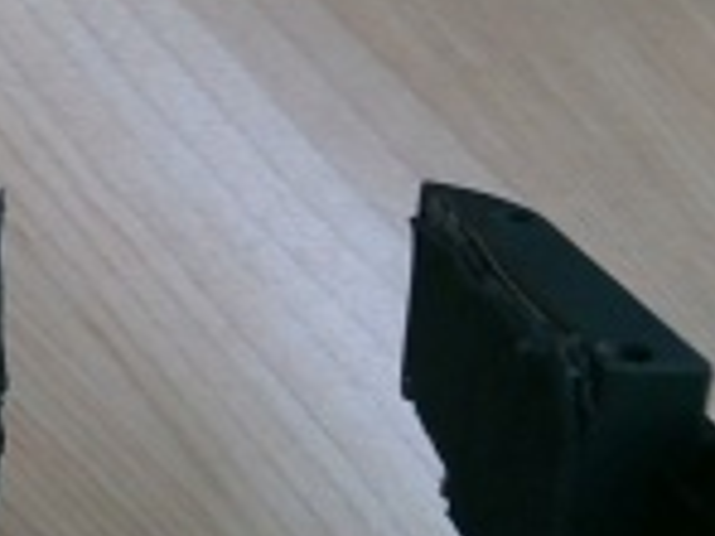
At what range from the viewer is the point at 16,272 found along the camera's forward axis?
186 mm

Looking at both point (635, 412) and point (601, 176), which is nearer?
point (635, 412)

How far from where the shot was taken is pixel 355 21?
0.680 feet

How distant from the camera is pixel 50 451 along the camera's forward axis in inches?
7.18

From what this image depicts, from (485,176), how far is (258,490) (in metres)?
0.072

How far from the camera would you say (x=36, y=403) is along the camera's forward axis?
18.3cm

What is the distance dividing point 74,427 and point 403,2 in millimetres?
103

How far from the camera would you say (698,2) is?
221mm

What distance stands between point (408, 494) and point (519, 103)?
0.076 metres

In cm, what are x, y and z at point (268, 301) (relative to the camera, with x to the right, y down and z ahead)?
(-1.7, 0.6, 19.5)

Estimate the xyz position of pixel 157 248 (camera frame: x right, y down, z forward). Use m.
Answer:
(-0.037, -0.003, 0.192)

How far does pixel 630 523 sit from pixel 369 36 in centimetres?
14.4

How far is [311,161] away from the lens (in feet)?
0.659

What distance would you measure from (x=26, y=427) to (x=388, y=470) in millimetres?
65

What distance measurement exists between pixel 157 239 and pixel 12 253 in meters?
0.027

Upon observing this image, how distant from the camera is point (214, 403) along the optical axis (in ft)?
0.622

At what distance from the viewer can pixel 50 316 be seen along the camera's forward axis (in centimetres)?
18.6

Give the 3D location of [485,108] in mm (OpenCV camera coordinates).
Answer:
(23, -31, 209)

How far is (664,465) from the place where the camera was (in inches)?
3.06

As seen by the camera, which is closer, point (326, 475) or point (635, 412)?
point (635, 412)
